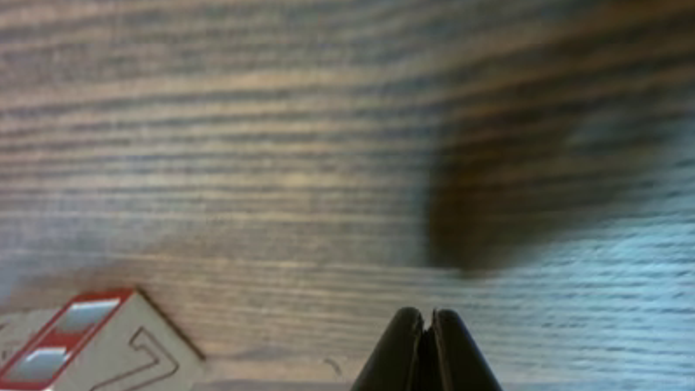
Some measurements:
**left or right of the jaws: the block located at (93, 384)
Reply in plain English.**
Hmm, left.

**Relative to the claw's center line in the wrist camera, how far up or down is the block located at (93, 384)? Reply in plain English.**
You need 3.7 cm down.

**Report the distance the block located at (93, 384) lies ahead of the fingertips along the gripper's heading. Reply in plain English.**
2.2 cm or so.

